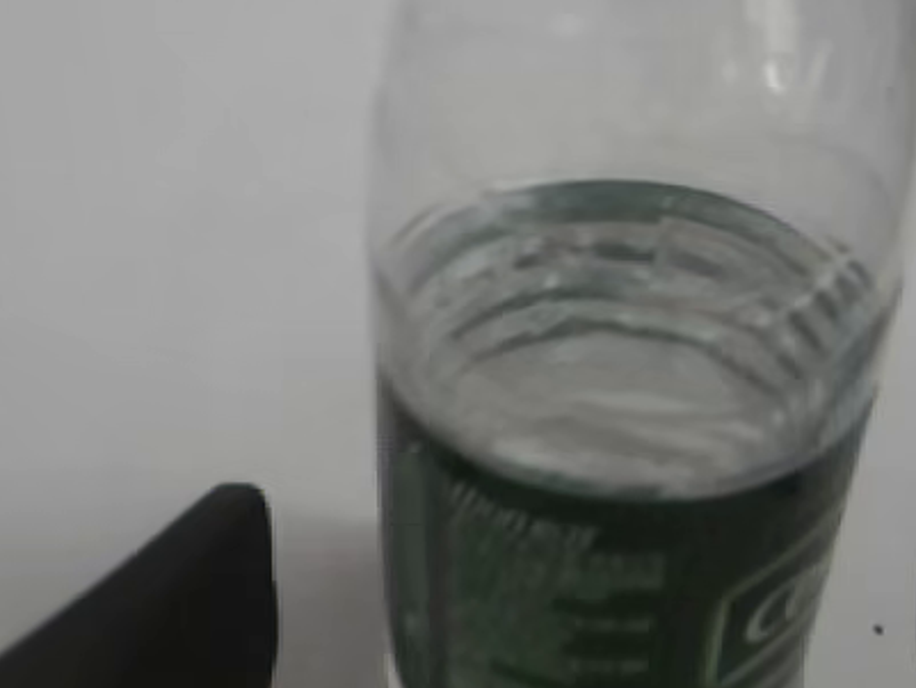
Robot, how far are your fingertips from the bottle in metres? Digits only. 0.230
